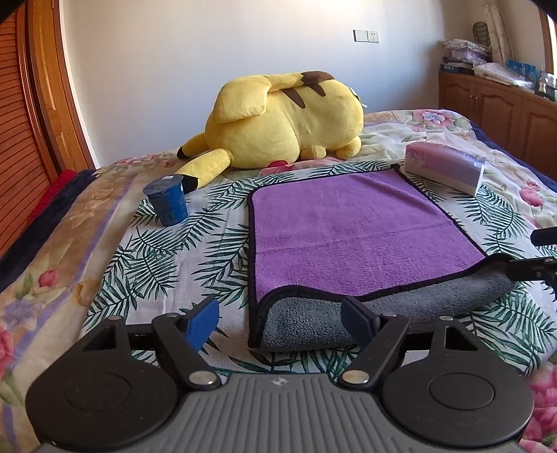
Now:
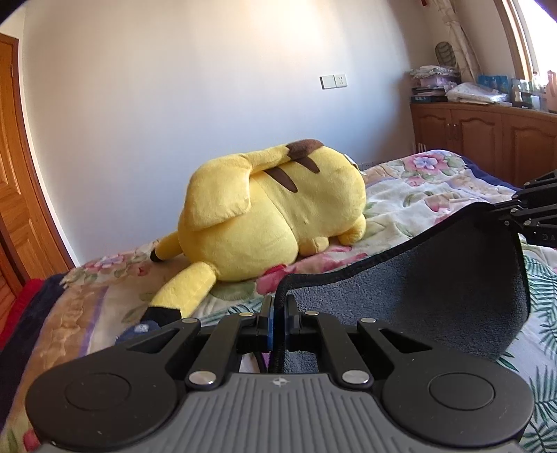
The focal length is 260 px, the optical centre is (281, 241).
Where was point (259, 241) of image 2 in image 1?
[268, 138]
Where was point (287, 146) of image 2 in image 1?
[302, 74]
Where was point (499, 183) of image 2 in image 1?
[497, 148]
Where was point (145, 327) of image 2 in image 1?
[171, 176]
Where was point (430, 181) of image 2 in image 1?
[431, 130]
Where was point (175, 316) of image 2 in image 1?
[193, 182]
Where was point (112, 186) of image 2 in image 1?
[145, 105]
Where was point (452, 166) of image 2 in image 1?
[457, 125]
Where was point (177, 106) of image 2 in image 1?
[215, 39]
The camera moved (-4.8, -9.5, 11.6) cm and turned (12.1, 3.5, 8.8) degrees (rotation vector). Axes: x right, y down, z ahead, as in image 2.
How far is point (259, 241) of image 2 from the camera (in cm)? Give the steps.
Same point in image 1: (268, 138)
Lens distortion: too large to triangulate
Depth ≈ 43.5 cm
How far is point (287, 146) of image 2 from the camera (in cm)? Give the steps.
Same point in image 1: (302, 74)
Lens distortion: too large to triangulate
Depth ≈ 46.7 cm
